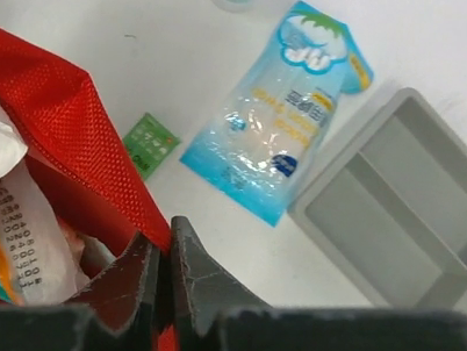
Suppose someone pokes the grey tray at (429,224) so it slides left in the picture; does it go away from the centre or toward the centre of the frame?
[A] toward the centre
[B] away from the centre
A
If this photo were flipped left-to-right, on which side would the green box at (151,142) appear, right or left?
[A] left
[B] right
B
